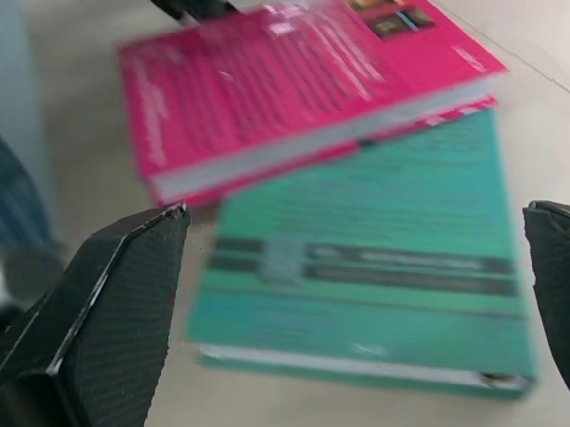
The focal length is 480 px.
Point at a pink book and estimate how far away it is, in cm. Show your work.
Position in the image: (293, 78)
Endpoints: (130, 133), (459, 28)
Size in pixels = √((459 - 130)² + (133 - 28)²) = 345 px
Actual size ≈ 24.3 cm
Depth = focal length × actual size / size in pixels = 480 × 24.3 / 345 = 33.8 cm
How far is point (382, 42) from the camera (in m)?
0.351
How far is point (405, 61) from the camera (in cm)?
33.2
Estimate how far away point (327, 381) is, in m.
0.226
